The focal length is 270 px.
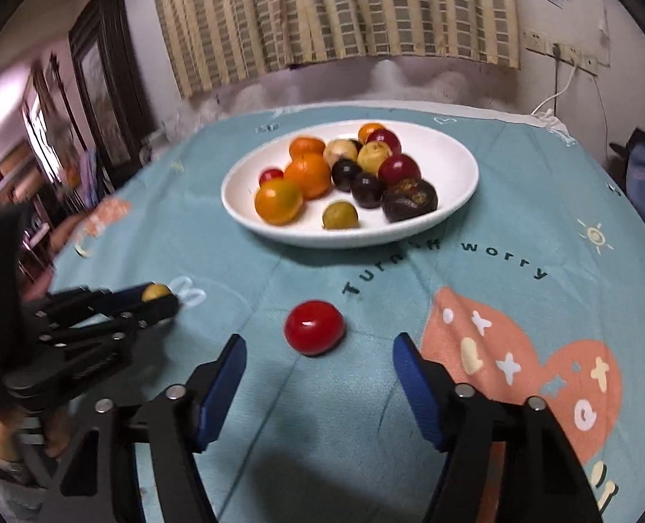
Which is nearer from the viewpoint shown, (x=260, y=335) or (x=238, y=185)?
(x=260, y=335)

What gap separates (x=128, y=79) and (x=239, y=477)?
1.74 meters

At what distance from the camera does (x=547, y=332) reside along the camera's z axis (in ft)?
0.39

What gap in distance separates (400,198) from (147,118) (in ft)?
5.56

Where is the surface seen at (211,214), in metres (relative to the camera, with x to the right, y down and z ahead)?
(-0.125, -0.053, 0.282)

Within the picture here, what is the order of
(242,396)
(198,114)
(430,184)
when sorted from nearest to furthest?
(242,396) → (430,184) → (198,114)

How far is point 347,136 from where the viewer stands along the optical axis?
333 mm

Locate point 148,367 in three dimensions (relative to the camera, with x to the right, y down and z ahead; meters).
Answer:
(-0.127, 0.076, 0.154)

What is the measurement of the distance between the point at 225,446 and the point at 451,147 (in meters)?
0.33

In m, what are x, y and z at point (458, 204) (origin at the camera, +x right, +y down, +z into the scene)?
(0.096, -0.041, 0.169)

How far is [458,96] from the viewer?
0.76 meters

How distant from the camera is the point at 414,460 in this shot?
9.4 centimetres

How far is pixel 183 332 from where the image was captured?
17.3cm

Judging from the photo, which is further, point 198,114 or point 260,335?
point 198,114

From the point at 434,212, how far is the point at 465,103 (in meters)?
0.95

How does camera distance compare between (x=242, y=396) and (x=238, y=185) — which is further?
(x=238, y=185)

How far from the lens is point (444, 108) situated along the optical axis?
1.422ft

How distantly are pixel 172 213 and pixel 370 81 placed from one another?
0.92 meters

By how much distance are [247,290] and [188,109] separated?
1.44 metres

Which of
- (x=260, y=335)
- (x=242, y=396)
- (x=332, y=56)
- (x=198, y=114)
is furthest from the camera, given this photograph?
(x=198, y=114)

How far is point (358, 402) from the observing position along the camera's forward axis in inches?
4.80

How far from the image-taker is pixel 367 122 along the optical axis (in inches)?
12.97

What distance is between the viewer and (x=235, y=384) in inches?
3.63
